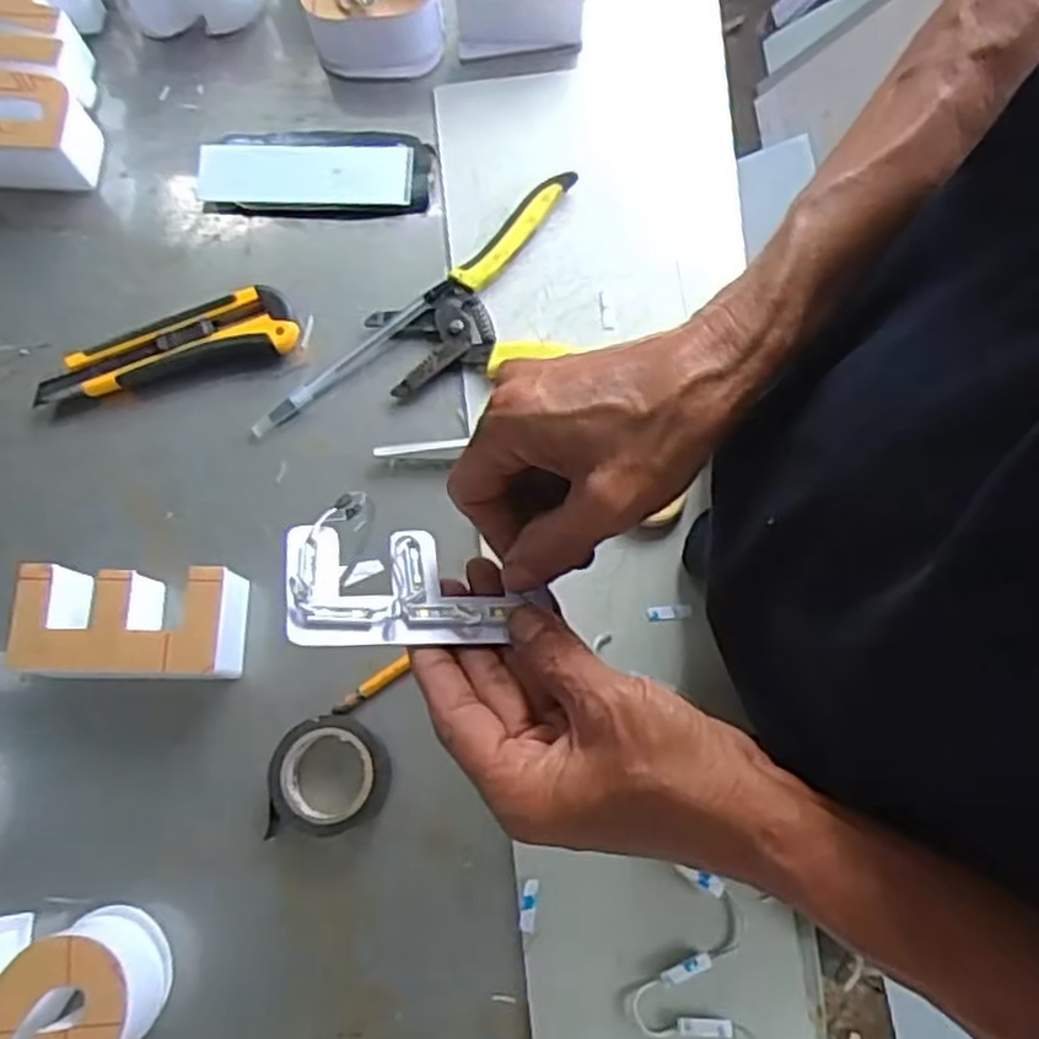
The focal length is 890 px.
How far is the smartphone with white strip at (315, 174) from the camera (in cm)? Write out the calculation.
Edges: (197, 174), (431, 174)
Real span across the view: about 14.9 cm
Span in pixels = 431 - 197 = 234 px
Distance from the camera = focal length * real span / span in pixels = 890 * 14.9 / 234 = 56.7 cm
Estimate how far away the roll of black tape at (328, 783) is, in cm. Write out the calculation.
Edges: (267, 774), (392, 774)
Real span across the view: about 6.6 cm
Span in pixels = 392 - 267 = 125 px
Distance from the camera = focal length * real span / span in pixels = 890 * 6.6 / 125 = 47.0 cm
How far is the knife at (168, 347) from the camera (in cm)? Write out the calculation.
Edges: (37, 386), (302, 327)
Real span across the view: about 16.3 cm
Span in pixels = sqrt((302 - 37)^2 + (386 - 327)^2) = 271 px
Distance from the camera = focal length * real span / span in pixels = 890 * 16.3 / 271 = 53.5 cm
